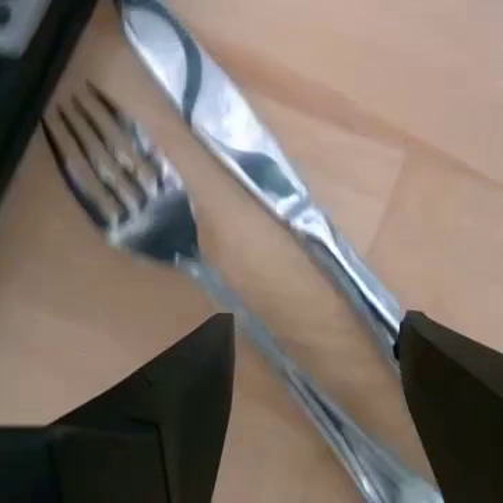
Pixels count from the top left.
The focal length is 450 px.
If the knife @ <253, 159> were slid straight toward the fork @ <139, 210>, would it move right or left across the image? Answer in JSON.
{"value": "left"}

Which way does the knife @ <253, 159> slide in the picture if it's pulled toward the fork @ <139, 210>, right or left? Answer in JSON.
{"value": "left"}

